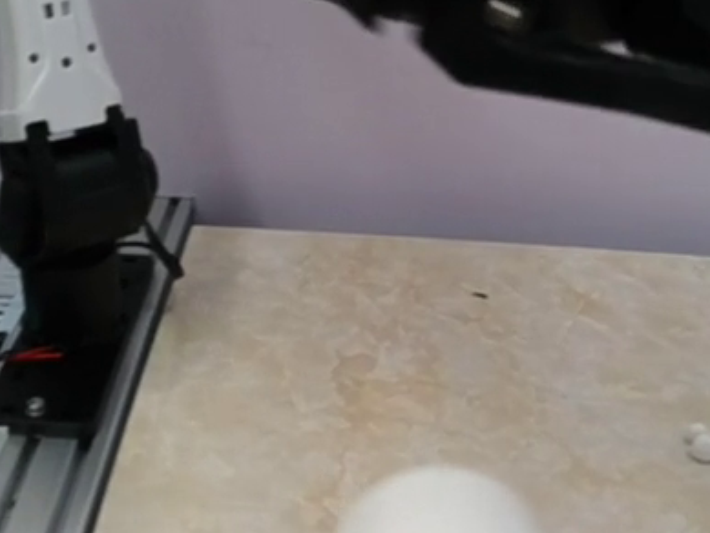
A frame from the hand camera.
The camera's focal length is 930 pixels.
Question: Given 100 centimetres, is the spot at (464, 125) nearer the camera than that?
[A] Yes [B] No
Answer: A

Question: what depth is the spot at (413, 380) at
[A] 113.8 centimetres [B] 58.1 centimetres
Answer: B

Question: In this picture, how far from the camera is the spot at (656, 271)?
[A] 73.2 centimetres [B] 51.3 centimetres [C] 104.4 centimetres
Answer: A

Question: What distance separates the spot at (90, 435) from the camera?
[A] 109.2 centimetres [B] 51.1 centimetres
Answer: B

Question: Find the depth of the spot at (641, 198).
[A] 39.5 centimetres [B] 55.9 centimetres [C] 112.4 centimetres [D] 79.3 centimetres
Answer: D

